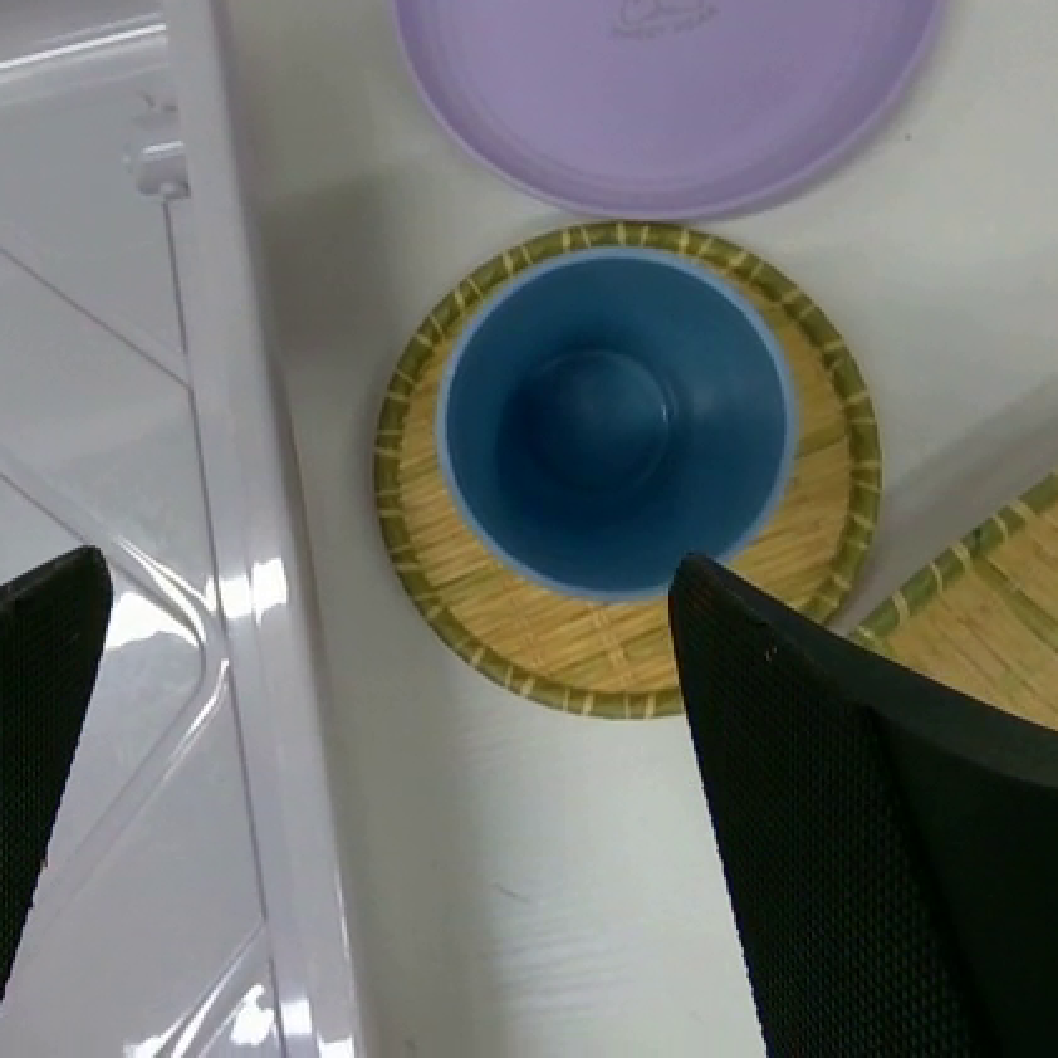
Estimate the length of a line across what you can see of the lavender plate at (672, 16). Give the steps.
Actual size ≈ 19.3 cm
Edges: (400, 35), (931, 35)
Size in pixels = 931 − 400 = 531 px
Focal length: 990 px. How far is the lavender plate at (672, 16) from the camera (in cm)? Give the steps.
Distance from the camera = focal length × actual size ÷ size in pixels = 990 × 19.3 ÷ 531 = 36.0 cm
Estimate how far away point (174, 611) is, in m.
0.395
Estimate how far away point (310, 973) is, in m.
0.274
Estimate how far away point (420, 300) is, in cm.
38.6
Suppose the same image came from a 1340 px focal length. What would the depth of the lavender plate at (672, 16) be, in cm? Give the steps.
Distance from the camera = focal length × actual size ÷ size in pixels = 1340 × 19.3 ÷ 531 = 48.7 cm
